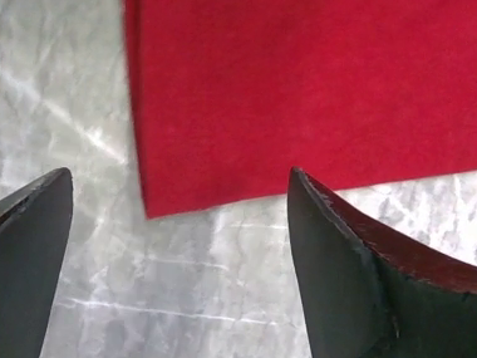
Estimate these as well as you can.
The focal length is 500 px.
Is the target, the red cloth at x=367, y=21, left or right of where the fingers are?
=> right
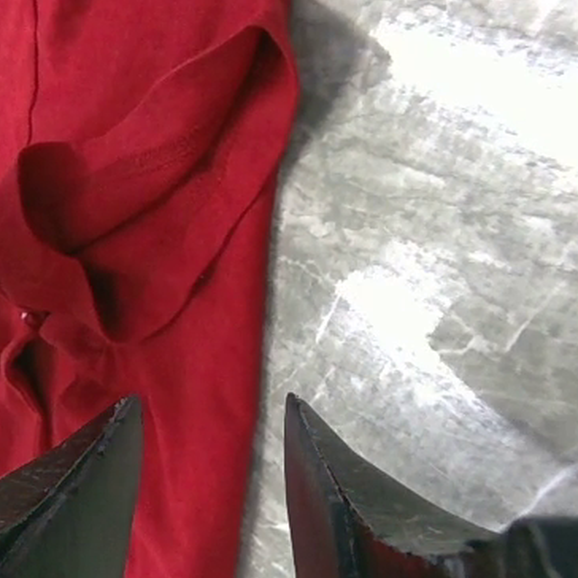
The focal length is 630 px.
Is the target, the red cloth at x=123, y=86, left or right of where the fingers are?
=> left
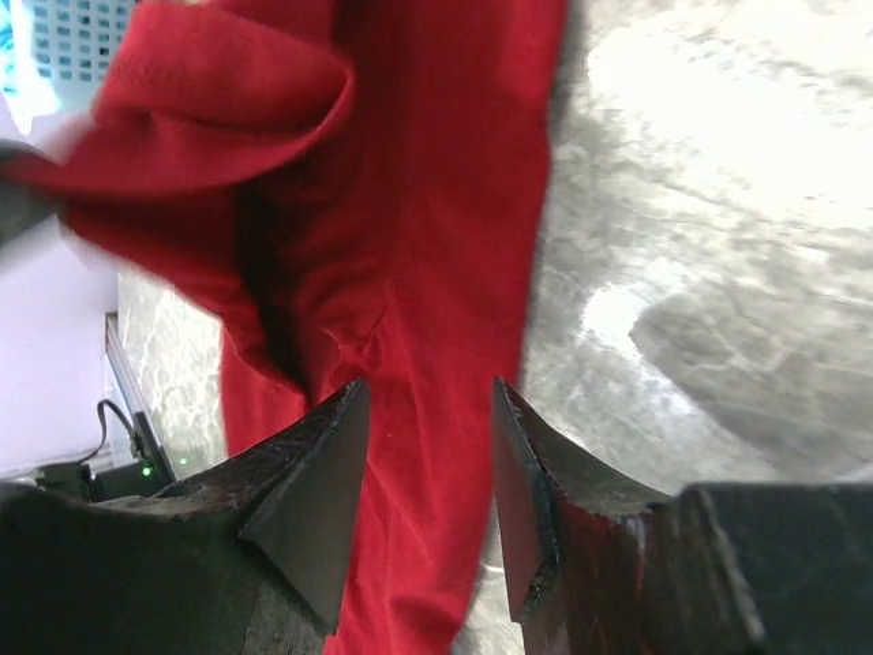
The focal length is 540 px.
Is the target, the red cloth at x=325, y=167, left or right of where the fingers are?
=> left
